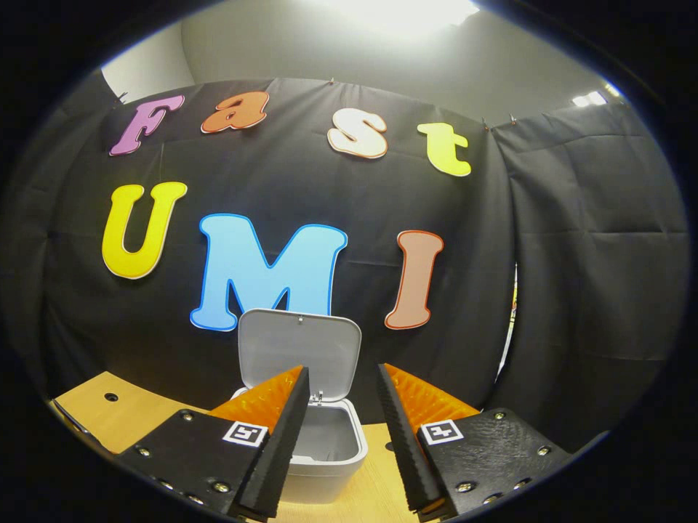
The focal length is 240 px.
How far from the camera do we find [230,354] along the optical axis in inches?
18.12

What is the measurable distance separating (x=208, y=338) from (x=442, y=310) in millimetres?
630

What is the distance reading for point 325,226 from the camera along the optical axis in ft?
1.71

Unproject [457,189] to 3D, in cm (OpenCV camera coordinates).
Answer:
(35.2, -26.7, 66.2)

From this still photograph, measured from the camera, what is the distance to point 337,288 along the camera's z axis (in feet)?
1.73

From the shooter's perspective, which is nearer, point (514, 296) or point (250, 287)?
point (250, 287)

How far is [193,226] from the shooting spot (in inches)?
17.53

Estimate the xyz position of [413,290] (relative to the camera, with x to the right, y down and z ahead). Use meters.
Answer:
(0.170, 0.087, 0.590)

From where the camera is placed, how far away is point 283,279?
0.49 m

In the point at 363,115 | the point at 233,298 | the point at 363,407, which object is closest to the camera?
the point at 233,298

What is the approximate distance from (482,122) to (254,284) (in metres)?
1.21

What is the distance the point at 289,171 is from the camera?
52.6cm

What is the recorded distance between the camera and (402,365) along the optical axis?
1.958 ft

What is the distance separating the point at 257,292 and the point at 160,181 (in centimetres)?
44.1

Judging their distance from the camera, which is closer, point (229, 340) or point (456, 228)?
point (229, 340)

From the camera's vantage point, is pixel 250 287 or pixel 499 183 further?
pixel 499 183

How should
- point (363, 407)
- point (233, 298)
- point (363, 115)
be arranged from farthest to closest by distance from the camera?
point (363, 115) > point (363, 407) > point (233, 298)

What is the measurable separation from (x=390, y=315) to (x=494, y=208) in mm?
529

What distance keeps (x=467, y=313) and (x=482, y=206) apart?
39.2 centimetres

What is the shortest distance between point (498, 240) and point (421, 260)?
0.29m

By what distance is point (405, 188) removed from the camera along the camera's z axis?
61.1 cm

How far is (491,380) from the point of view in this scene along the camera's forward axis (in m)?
0.56

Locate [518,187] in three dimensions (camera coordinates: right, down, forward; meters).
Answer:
(0.591, -0.300, 0.614)
